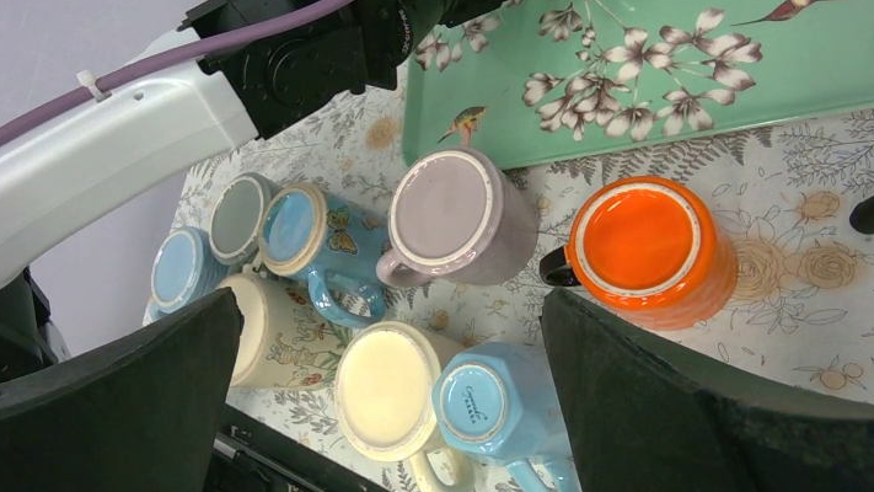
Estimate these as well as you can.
Tallying items from right to left across the image, does the lilac mug at pixel (465, 220) get tallied before the blue mug at pixel (323, 236)?
yes

In the camera image, the beige mug at pixel (396, 356) is absent from which side of the orange mug at pixel (645, 252): left or right?
right

Suppose someone at the camera is told the orange mug at pixel (645, 252) is rightward of the beige mug at pixel (396, 356). Were they told the truth?
yes

Taking image rows numbered from the top, is the row of the blue mug at pixel (323, 236) minus the row of the beige mug at pixel (396, 356) positive or negative?
negative

Turn the image upside down: which of the blue mug at pixel (323, 236) or the beige mug at pixel (396, 356) would now appear higher?
the beige mug

